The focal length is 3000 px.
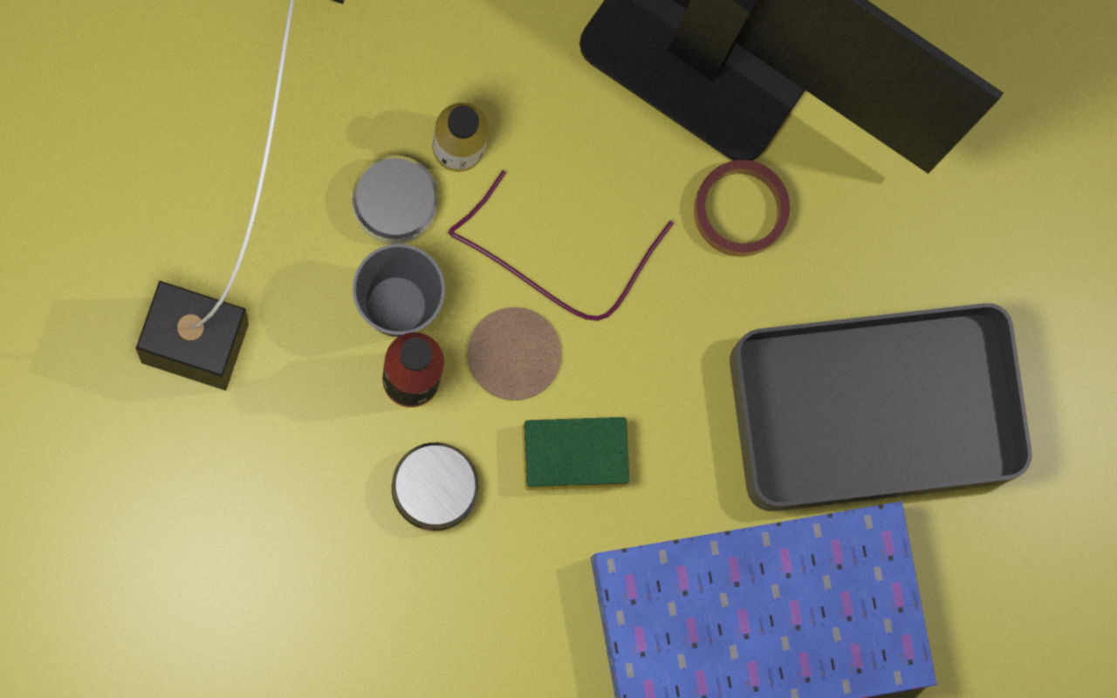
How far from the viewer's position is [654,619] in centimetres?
290.9

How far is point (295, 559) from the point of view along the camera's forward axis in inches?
115.84

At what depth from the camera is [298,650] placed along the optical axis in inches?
115.33

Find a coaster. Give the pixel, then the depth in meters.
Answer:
(514, 353), 2.985 meters

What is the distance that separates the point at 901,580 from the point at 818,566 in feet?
0.271

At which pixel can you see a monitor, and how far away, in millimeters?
[779, 58], 2927 millimeters

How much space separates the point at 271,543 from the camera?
2.943 m

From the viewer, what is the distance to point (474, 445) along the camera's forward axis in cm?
297.3

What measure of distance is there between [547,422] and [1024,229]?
531 millimetres

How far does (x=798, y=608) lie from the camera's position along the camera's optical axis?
2.921 metres

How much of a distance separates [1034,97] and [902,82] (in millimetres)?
345

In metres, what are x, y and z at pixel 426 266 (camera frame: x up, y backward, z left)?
(0.080, -2.919, 0.128)

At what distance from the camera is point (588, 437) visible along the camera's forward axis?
294.5 centimetres

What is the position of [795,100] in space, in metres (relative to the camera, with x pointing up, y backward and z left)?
(0.251, -3.040, -0.240)

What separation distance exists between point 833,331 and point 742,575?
0.273 metres

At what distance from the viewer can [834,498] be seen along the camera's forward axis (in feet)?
9.642
